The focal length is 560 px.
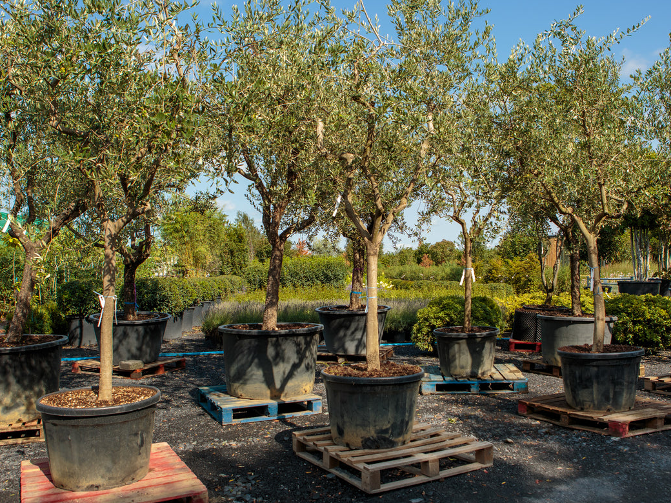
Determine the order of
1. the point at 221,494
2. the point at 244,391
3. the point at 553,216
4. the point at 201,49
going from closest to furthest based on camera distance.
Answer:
the point at 221,494, the point at 201,49, the point at 244,391, the point at 553,216

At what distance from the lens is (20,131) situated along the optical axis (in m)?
6.92

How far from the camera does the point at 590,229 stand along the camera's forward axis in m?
8.23

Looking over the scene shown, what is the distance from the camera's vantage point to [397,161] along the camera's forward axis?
7192mm

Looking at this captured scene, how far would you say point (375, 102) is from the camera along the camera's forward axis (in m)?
6.29

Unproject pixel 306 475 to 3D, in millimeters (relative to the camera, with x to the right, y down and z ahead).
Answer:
(-268, 2063, 5244)

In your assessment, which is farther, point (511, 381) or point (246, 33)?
point (511, 381)

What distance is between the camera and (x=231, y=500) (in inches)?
184

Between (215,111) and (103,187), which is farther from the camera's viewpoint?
(215,111)

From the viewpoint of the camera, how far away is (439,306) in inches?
447

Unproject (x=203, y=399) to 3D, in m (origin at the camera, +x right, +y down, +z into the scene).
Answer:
(-1.82, 2.04, 7.86)

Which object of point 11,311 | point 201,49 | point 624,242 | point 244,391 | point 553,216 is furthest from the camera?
point 624,242

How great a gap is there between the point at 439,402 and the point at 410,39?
16.2 feet

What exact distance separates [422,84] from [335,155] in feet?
4.14

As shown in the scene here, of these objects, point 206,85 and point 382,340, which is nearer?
point 206,85

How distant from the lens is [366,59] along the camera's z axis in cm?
625

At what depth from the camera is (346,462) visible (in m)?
5.03

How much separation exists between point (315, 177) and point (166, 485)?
4.13 m

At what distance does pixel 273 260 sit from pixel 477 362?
3559mm

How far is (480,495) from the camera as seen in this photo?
4.76m

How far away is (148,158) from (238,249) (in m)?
31.4

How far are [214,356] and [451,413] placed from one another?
6.28 metres

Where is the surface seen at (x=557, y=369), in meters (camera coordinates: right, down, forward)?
(3.89, 2.06, 9.81)
